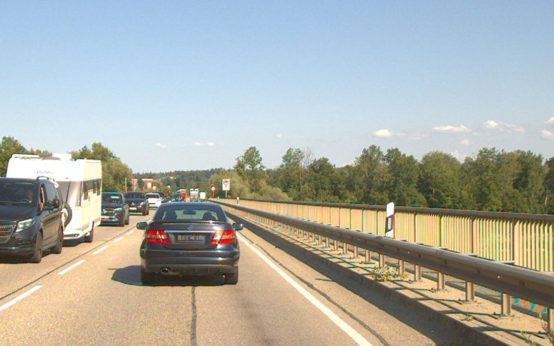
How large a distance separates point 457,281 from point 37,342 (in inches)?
264

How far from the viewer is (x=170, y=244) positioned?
1397 cm

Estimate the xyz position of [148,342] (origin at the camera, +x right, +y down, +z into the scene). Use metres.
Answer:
(-1.28, 1.61, 8.72)

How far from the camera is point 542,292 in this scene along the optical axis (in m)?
8.34

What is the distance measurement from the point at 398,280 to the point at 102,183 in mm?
19555

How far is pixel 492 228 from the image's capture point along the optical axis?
46.4ft

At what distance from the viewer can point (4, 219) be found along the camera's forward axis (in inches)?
748

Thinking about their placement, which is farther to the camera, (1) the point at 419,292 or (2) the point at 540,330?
(1) the point at 419,292

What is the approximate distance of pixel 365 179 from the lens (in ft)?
49.8

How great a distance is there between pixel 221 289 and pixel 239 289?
293 millimetres

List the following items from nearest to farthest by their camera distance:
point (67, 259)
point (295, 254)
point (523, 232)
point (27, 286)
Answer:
point (523, 232)
point (27, 286)
point (67, 259)
point (295, 254)

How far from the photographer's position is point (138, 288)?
1390 centimetres

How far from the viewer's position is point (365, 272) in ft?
50.6

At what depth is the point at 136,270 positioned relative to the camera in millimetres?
17006

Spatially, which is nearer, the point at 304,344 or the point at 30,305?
the point at 304,344

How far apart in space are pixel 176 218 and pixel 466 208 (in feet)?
16.7

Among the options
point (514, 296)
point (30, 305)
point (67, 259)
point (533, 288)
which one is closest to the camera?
point (533, 288)

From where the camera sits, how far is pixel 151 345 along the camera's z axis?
8.56 meters

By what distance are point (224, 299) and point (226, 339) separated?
133 inches

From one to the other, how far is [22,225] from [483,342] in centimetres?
1271

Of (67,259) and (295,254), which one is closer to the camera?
(67,259)

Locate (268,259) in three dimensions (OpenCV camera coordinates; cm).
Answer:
(-20, 184, 1958)

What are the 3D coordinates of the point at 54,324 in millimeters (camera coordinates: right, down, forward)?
(-2528, 1642, 9873)
